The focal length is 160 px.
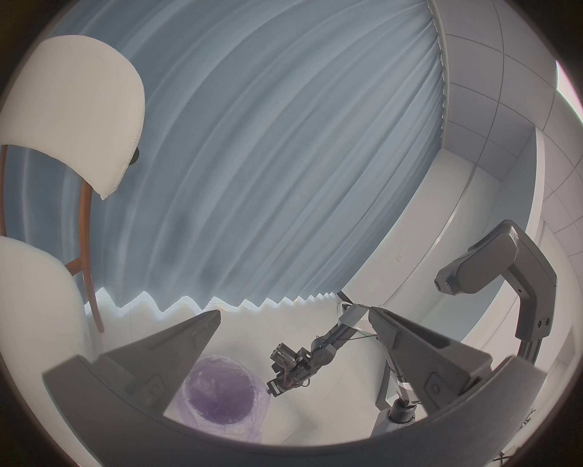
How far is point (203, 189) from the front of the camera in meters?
0.447

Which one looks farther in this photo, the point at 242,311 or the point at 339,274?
the point at 339,274

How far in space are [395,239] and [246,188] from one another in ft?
6.594

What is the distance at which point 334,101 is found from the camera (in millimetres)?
490

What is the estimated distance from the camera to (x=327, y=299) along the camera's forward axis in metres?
1.829

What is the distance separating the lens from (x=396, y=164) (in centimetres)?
99.3

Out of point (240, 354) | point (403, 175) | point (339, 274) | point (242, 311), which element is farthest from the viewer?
point (339, 274)

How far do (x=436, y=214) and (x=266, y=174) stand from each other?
7.228 feet

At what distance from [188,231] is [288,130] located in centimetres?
49.9

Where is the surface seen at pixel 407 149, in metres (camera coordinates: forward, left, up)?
(0.978, -0.913, 0.664)

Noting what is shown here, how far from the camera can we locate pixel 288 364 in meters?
0.359

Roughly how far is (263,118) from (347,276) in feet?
6.194

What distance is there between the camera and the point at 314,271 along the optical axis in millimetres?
1208

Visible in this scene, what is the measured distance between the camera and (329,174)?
70.0 centimetres

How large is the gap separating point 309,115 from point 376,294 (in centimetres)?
210.5

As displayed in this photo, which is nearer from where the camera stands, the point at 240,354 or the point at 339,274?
the point at 240,354

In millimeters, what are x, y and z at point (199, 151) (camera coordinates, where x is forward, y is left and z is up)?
(390, 272, 243)

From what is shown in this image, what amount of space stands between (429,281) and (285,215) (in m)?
1.996

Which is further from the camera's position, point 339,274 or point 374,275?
point 374,275

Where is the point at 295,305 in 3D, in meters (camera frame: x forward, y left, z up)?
(1.346, -0.034, -0.646)

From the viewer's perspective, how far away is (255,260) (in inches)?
30.46

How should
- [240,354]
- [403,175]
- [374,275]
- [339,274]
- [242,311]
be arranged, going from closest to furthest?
[240,354] → [242,311] → [403,175] → [339,274] → [374,275]

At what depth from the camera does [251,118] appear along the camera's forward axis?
1.274 feet
